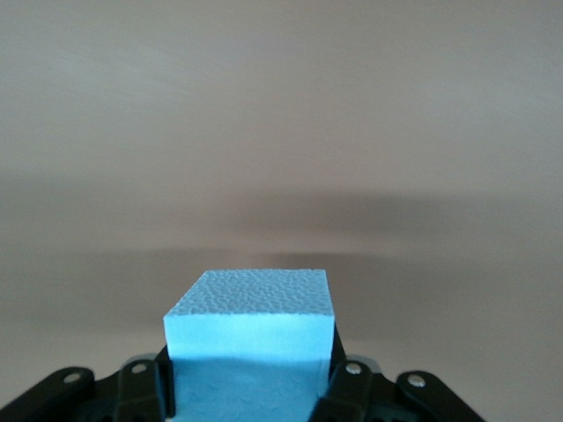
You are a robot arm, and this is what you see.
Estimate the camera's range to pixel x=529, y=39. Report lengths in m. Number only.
0.222
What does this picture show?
A light blue block with a textured top sits between two black gripper fingers, in front of a plain, blurry greyish-beige surface with soft shadows.
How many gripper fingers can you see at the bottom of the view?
Two black gripper fingers are visible.
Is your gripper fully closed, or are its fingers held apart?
Its fingers are held apart, with an object between them.
